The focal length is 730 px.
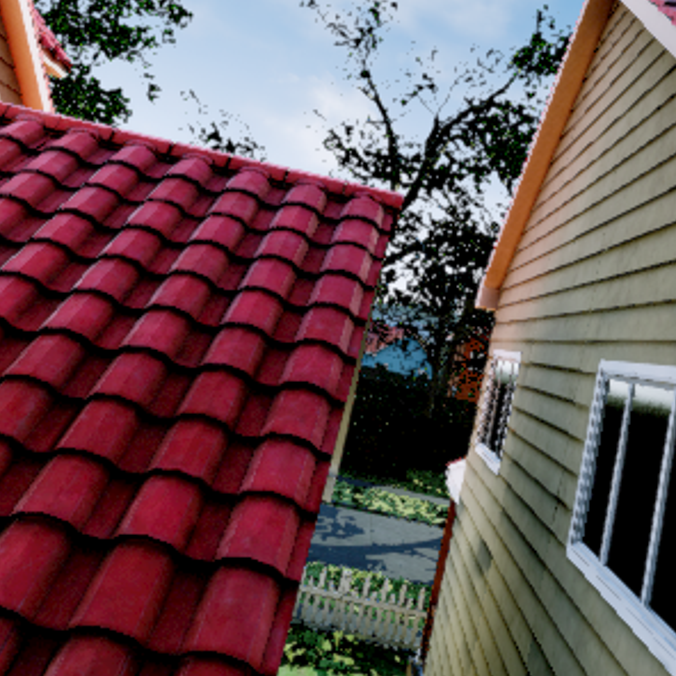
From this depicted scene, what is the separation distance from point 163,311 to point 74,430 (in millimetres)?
1103

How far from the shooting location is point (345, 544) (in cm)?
2091

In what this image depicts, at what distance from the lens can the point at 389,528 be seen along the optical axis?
2357 centimetres

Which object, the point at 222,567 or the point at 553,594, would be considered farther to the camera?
the point at 553,594

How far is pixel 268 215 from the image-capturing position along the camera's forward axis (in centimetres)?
656

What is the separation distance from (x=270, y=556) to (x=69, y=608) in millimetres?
978

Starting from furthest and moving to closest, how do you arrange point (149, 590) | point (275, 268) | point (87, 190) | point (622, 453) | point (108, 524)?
point (87, 190)
point (275, 268)
point (622, 453)
point (108, 524)
point (149, 590)

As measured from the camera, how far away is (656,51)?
5.26m

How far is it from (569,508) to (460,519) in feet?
16.5

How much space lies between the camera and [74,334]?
17.0ft

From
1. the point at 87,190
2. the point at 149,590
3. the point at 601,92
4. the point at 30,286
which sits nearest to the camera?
the point at 149,590

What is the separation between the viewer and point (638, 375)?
457 centimetres

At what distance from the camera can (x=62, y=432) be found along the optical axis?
4702mm

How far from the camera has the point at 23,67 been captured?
9.56 metres

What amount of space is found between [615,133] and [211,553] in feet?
15.2

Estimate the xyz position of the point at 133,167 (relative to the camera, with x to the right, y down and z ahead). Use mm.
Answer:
(-1824, -1580, 6699)

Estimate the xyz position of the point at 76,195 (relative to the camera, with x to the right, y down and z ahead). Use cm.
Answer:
(-215, -124, 627)

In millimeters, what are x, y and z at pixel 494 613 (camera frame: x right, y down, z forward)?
(1532, 2546, 7336)

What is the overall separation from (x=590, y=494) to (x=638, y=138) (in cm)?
271

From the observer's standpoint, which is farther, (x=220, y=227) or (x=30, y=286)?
(x=220, y=227)

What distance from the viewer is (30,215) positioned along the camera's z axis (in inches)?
241

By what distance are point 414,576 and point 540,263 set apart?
12.9 metres

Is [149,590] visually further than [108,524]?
No
